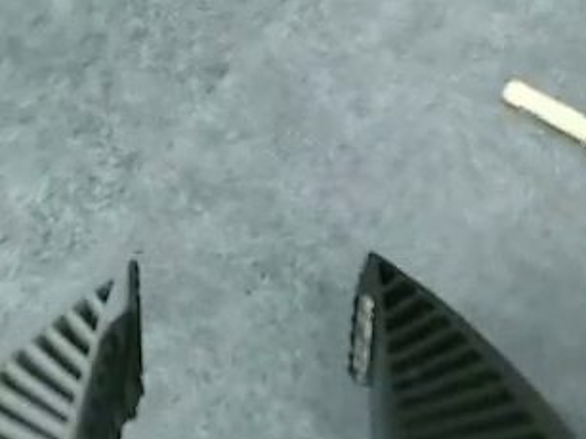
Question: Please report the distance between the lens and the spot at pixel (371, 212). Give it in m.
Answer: 0.218 meters

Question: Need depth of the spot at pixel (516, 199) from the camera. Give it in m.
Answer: 0.221 meters

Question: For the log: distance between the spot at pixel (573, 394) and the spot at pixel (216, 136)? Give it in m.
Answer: 0.104 meters

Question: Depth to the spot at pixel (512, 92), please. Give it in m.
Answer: 0.228 meters

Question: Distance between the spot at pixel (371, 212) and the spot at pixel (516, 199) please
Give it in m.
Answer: 0.036 meters

